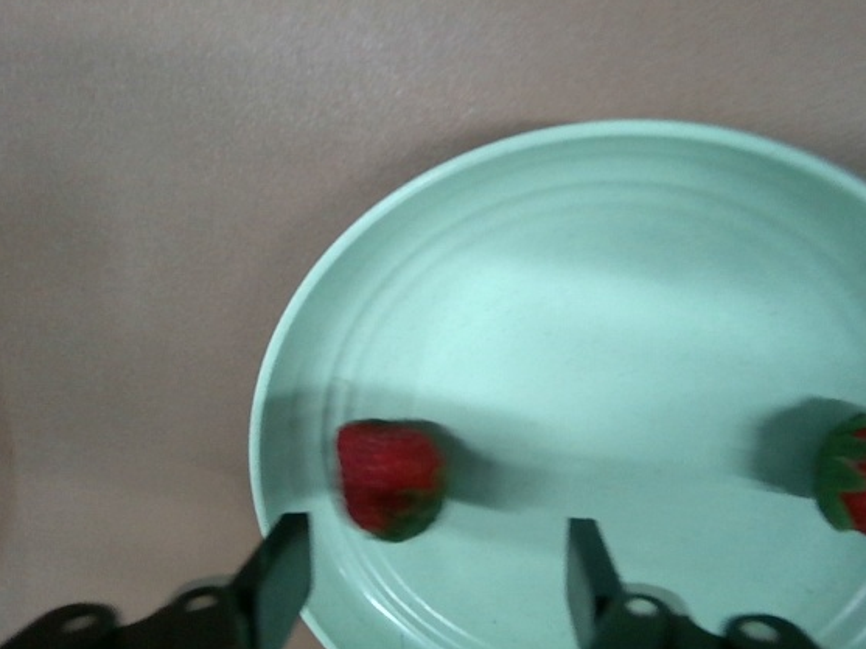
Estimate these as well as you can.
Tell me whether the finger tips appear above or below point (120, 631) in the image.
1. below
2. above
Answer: 2.
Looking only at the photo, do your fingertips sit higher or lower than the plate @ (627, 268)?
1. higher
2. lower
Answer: 2.
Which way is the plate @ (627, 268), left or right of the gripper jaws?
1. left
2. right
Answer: 2.
